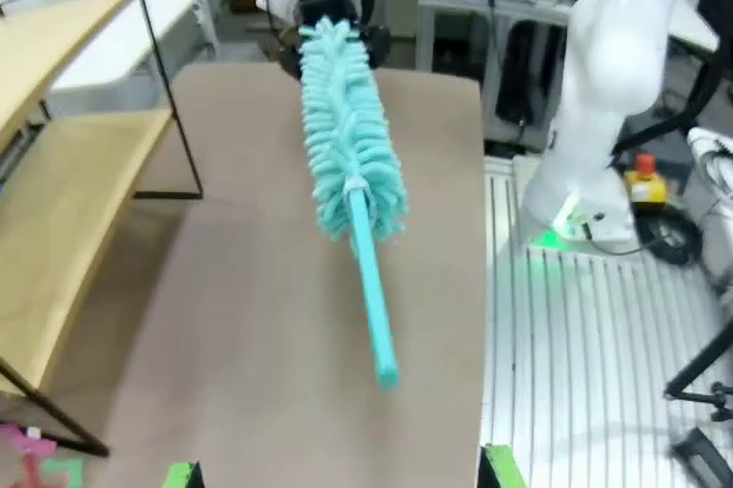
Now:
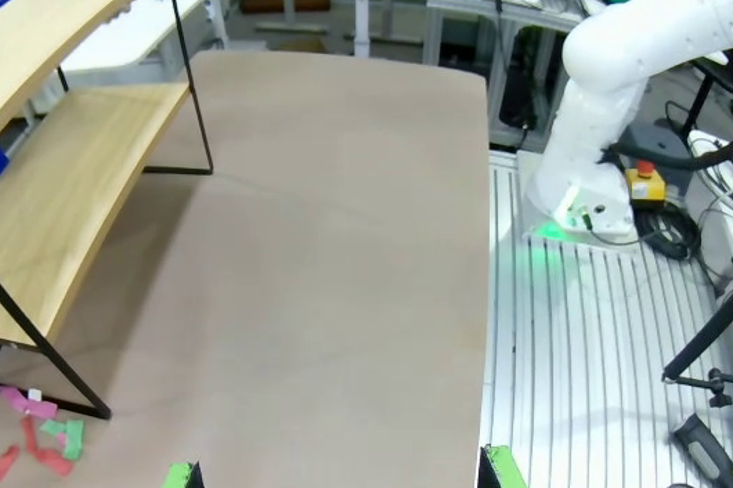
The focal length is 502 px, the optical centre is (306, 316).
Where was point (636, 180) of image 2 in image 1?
[636, 182]
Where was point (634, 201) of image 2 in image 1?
[634, 204]
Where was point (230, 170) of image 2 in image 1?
[220, 193]
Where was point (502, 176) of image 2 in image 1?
[499, 184]
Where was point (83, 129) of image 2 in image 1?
[67, 162]
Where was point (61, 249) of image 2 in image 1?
[49, 295]
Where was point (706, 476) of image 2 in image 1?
out of view
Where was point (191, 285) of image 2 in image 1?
[184, 317]
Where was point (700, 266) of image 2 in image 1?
[702, 271]
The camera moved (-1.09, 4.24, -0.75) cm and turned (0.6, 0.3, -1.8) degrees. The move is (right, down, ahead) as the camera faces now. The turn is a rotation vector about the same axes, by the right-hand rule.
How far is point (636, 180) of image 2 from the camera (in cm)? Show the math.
Match in image 1: (636, 182)
Lens distortion: too large to triangulate
Depth ≈ 81.7 cm
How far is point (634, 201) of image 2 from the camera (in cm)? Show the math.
Match in image 1: (634, 204)
Lens distortion: too large to triangulate
Depth ≈ 83.6 cm
